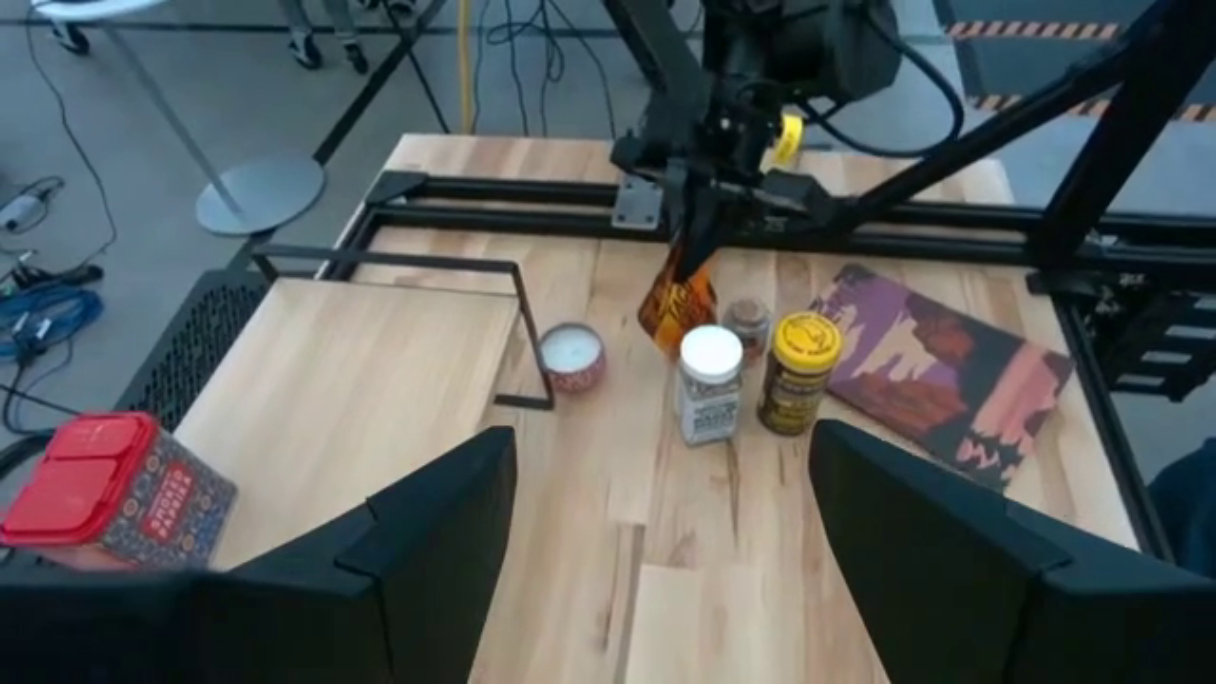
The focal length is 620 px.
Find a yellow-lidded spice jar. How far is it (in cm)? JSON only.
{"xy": [808, 342], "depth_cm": 44.8}
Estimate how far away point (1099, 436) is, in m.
0.506
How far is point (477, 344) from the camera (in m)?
0.417
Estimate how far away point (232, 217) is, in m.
1.888
